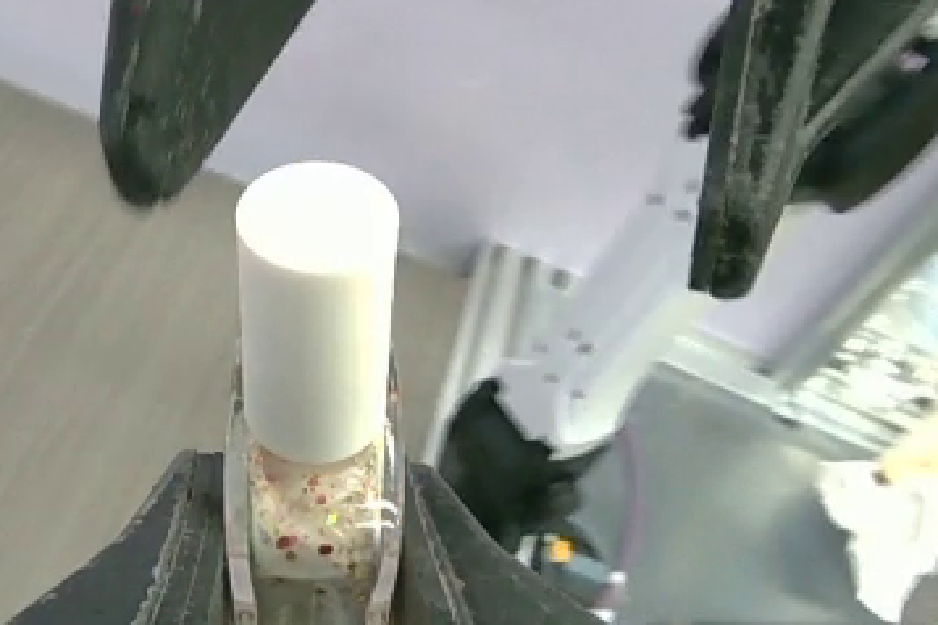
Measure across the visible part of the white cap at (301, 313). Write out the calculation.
Physical span: about 1.5 cm
Endpoints: (240, 313), (390, 313)
Span in pixels = 390 - 240 = 150 px
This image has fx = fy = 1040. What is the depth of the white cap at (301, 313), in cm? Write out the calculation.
Depth = focal length * physical span / span in pixels = 1040 * 1.5 / 150 = 10.4 cm
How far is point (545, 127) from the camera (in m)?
0.83
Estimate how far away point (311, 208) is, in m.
0.10
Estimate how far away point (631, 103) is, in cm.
80.0
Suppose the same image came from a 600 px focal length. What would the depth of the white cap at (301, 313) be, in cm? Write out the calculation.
Depth = focal length * physical span / span in pixels = 600 * 1.5 / 150 = 6.0 cm
